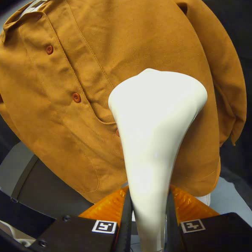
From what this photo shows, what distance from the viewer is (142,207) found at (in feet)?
0.33

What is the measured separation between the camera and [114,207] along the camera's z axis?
0.316 ft

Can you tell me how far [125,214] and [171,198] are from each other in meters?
0.04

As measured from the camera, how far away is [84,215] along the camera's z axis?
0.270ft

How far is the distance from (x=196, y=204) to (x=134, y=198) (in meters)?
0.05

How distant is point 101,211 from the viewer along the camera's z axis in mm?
90

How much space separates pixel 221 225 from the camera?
0.04 m

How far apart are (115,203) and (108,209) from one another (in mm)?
11

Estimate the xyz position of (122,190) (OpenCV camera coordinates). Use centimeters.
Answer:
(-0.6, 7.5, 12.8)

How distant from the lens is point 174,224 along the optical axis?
0.06 m

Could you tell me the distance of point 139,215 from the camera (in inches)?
3.91

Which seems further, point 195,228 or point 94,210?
point 94,210

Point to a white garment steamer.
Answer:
(153, 133)

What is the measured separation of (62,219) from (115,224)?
0.119 ft

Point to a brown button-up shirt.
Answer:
(78, 81)

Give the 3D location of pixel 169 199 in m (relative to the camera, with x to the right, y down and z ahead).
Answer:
(0.035, 0.073, 0.101)

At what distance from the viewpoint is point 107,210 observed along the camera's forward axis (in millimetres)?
92
